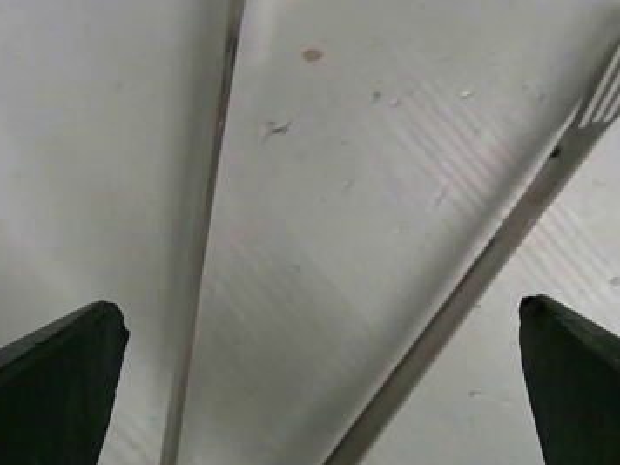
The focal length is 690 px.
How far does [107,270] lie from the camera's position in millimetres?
216

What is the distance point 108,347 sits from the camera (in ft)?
0.47

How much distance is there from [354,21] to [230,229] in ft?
0.26

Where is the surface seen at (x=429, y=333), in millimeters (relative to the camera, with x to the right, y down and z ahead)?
(39, 33, 225)

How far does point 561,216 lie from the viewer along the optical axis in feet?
0.75

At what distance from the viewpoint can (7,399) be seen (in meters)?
0.10

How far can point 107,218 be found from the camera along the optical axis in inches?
8.50

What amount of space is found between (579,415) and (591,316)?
0.431 feet

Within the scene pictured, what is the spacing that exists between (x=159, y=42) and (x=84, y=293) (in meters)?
0.08

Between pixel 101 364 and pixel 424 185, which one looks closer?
pixel 101 364

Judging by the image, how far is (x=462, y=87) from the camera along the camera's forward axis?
8.91 inches

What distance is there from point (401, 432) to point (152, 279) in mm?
94

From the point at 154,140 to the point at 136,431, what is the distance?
0.09 meters

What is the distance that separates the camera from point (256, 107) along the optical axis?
0.722ft

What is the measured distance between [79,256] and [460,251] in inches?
4.77

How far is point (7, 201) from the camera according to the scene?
0.21 metres

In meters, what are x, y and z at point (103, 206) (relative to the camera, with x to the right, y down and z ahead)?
(-0.063, -0.008, 0.216)

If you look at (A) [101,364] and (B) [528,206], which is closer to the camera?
(A) [101,364]

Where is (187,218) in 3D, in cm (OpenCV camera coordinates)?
(-3.8, -0.4, 21.8)

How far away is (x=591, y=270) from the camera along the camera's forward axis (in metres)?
0.23
